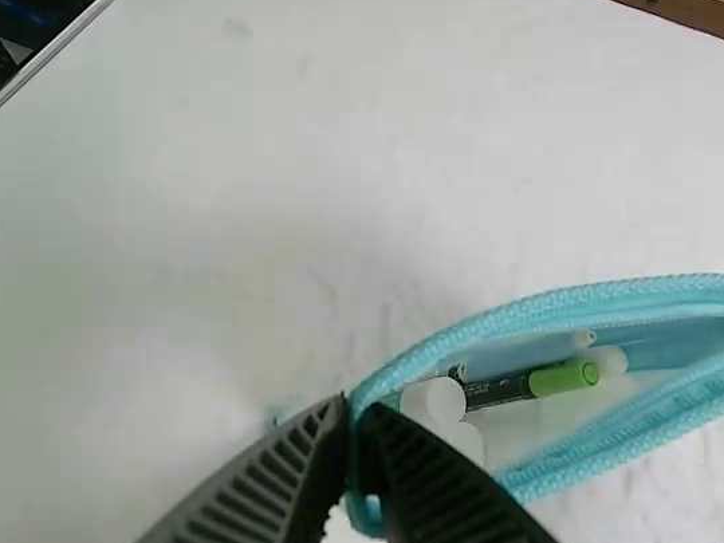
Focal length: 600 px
Tell me how far it is between point [122, 410] and point [494, 115].
A) 28.9 cm B) 43.0 cm
=> A
Which has more distance from the camera: point [494, 115] or point [40, 425]?
A) point [40, 425] B) point [494, 115]
=> B
Looking at this photo, what's the depth of point [122, 410]?
A) 59.8 cm B) 33.3 cm
=> B
Can you tell how far point [435, 270] is from the camera?
A) 150.5 cm B) 35.9 cm C) 308.1 cm D) 73.6 cm
=> B
Checking: how far is point [205, 160] from point [40, 425]?
A) 12.0 cm B) 18.2 cm
=> B
